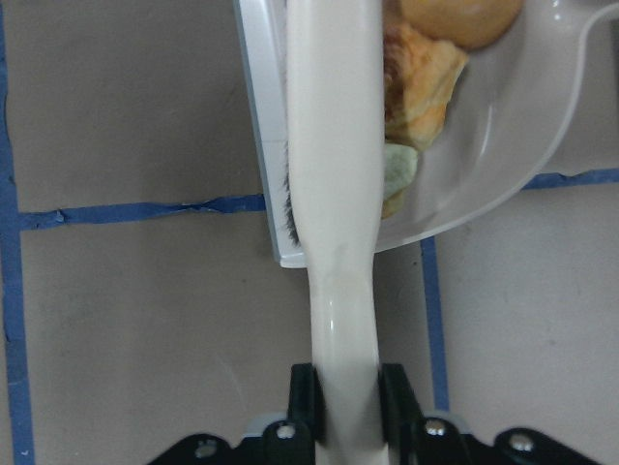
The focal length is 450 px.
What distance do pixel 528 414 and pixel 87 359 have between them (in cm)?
27.2

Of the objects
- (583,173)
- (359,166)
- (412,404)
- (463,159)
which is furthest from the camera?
(583,173)

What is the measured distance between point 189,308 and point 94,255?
59mm

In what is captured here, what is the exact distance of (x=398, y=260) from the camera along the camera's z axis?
280 mm

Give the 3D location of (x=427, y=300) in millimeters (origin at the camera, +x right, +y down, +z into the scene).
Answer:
(72, 42, 282)

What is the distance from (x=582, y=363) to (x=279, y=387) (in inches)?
8.11

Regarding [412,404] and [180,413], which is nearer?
[412,404]

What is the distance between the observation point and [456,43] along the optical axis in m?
0.249

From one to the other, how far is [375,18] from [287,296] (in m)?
0.157

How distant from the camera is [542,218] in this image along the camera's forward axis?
300 mm

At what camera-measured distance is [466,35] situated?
24.8 centimetres

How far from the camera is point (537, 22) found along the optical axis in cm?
25.6

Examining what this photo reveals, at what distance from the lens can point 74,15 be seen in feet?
0.813

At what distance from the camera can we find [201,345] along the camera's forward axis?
255 millimetres

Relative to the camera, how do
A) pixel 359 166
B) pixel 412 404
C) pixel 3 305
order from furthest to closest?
pixel 3 305
pixel 359 166
pixel 412 404

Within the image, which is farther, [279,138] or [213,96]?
[213,96]

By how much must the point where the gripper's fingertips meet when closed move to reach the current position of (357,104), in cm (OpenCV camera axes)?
(0.4, -10.5, 0.5)

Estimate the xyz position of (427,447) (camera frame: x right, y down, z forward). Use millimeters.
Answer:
(27, 50, 106)

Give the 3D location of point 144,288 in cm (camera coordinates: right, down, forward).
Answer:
(-9.4, 3.0, 25.1)

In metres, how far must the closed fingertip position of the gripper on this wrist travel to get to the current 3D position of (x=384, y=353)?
0.121

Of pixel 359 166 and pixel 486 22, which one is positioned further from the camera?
pixel 486 22

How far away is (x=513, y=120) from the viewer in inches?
10.44

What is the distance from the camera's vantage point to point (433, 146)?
27.5 cm

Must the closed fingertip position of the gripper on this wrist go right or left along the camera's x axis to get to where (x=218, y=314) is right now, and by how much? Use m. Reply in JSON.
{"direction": "left", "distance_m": 0.066}

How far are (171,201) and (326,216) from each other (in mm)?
125

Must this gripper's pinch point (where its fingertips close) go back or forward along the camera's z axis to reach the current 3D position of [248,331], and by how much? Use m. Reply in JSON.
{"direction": "forward", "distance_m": 0.100}

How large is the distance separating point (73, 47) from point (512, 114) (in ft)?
0.833
